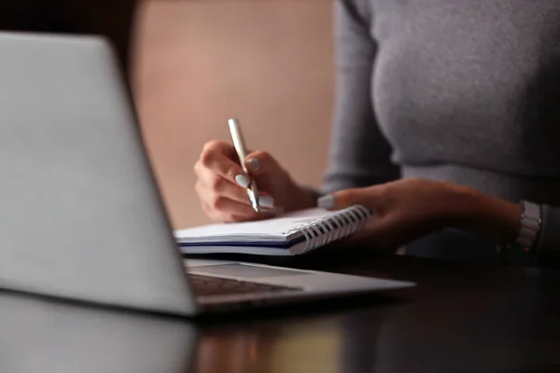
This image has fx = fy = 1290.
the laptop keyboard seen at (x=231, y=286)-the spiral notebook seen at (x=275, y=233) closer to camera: laptop keyboard
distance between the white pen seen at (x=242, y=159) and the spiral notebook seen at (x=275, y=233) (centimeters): 20.4
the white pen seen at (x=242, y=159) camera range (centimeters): 158.0
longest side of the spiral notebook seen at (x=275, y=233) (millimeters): 210
